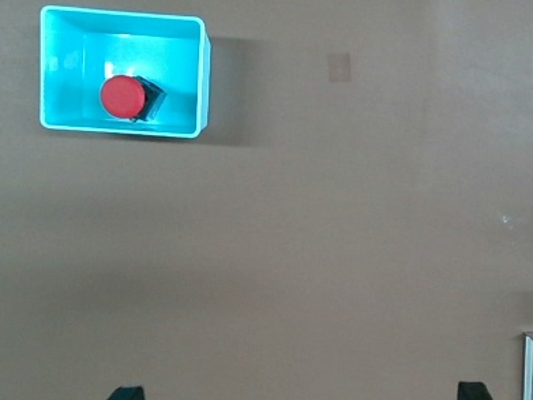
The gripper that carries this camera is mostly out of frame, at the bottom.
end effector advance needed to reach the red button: 32.1 centimetres
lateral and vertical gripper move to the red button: Left by 18.3 centimetres, then up by 12.6 centimetres
